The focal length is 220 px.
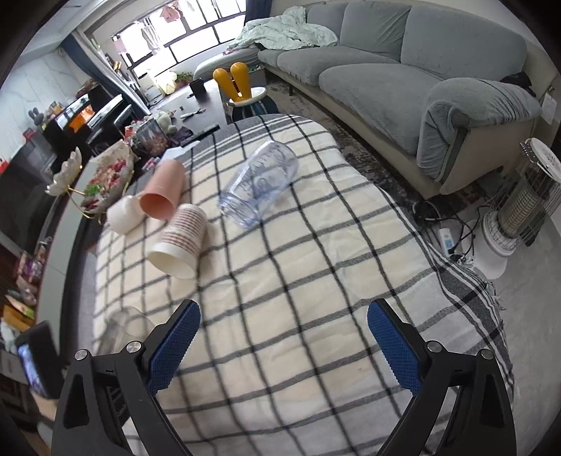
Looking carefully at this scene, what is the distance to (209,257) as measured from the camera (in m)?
0.30

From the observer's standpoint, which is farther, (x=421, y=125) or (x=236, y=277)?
(x=421, y=125)

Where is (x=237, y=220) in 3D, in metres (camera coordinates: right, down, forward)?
(-0.063, -0.029, 0.293)

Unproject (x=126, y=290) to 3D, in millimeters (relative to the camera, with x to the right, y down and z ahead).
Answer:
(-283, 88, 307)

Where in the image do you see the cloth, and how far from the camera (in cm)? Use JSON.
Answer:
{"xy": [315, 262], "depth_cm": 25.9}

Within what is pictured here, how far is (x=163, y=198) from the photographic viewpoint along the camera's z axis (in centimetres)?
33.4

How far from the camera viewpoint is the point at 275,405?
0.606 ft

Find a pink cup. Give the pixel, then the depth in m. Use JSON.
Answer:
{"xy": [163, 191], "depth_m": 0.317}

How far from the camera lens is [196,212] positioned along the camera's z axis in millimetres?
294

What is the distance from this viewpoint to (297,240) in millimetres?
280

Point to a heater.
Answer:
(522, 203)

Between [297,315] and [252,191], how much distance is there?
6.48 inches

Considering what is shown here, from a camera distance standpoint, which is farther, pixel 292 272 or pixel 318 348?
pixel 292 272

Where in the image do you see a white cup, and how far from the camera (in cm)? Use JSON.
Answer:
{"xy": [122, 217], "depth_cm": 33.7}

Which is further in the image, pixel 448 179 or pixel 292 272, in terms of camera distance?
pixel 448 179

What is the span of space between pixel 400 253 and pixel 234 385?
0.827 feet

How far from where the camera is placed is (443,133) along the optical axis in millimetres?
367

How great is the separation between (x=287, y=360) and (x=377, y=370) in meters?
0.10

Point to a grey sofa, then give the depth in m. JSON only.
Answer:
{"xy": [403, 81], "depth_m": 0.602}

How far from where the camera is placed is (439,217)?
2.334 feet

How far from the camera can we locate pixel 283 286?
0.25 m

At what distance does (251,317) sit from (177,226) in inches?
6.03

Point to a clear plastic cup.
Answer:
(259,182)
